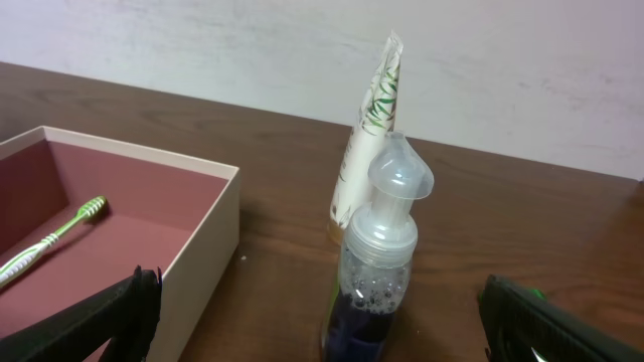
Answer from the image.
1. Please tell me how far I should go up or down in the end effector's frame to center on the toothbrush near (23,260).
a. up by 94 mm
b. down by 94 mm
b.
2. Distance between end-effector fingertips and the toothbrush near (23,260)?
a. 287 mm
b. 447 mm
a.
